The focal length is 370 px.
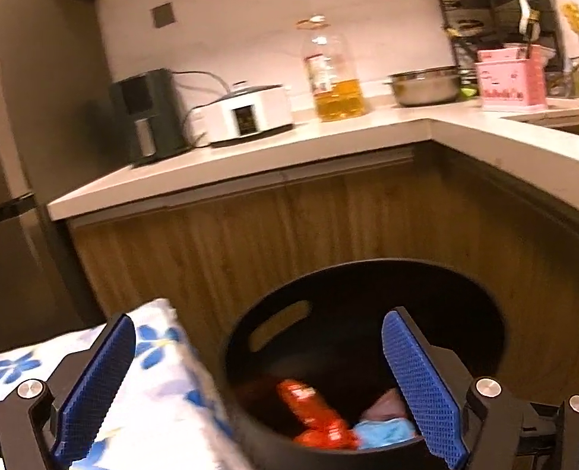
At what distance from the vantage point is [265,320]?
0.339m

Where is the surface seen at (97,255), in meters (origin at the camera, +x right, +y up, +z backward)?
(-0.521, -0.060, -0.888)

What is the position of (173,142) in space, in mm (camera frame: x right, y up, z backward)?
(-369, 296, -1091)

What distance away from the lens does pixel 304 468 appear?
0.182 metres

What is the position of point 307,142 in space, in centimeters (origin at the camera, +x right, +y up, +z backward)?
(4.0, 19.4, -74.2)

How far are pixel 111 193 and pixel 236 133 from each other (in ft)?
1.244

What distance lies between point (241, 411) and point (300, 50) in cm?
123.8

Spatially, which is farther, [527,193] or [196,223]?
[196,223]

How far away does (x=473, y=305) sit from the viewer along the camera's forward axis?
282 millimetres

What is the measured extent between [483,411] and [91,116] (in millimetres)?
1309

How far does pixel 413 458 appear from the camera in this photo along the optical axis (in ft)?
0.540

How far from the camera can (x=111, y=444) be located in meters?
0.270

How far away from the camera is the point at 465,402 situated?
0.072 metres

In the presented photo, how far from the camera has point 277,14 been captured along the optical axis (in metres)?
1.129

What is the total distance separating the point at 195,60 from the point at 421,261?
1190mm

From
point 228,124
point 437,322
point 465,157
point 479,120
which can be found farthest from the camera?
point 228,124

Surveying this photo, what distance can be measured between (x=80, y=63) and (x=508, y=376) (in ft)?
4.859

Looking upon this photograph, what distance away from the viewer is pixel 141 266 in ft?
2.923

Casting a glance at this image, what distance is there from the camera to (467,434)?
0.065 meters

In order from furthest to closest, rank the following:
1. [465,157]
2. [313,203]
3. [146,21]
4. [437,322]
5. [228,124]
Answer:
1. [146,21]
2. [228,124]
3. [313,203]
4. [465,157]
5. [437,322]

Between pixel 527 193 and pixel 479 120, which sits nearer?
pixel 527 193

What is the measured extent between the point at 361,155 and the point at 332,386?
521 mm

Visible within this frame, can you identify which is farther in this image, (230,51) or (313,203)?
(230,51)
